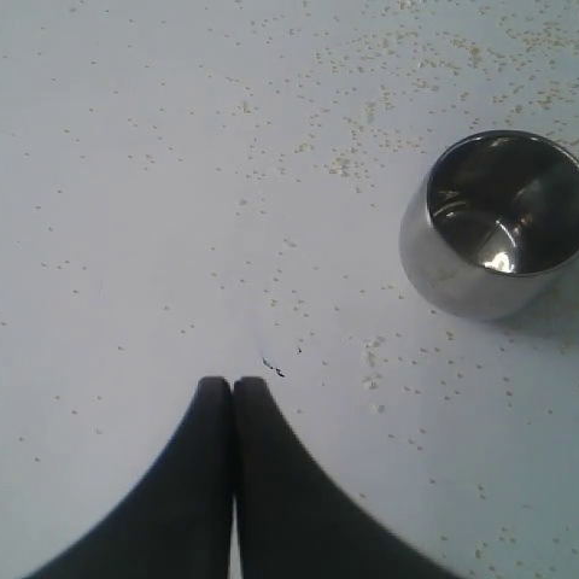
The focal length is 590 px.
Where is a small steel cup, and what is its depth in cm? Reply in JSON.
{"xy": [504, 211], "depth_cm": 30.1}
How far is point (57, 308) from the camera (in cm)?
33.6
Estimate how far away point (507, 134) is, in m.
0.26
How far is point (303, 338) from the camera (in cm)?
31.4
